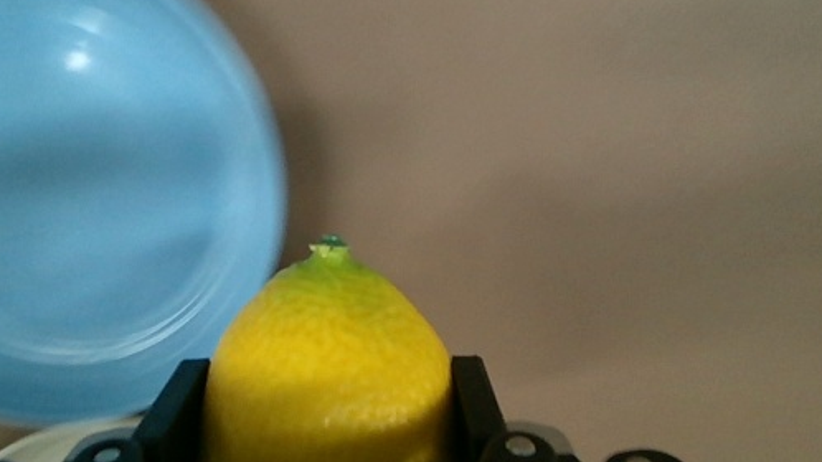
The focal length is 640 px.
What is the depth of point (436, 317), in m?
0.275
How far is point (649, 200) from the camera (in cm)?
26.1
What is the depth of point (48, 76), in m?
0.245
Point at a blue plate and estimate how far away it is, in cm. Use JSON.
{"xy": [63, 170], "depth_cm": 25.4}
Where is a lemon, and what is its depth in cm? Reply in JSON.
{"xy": [327, 393], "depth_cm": 11.8}
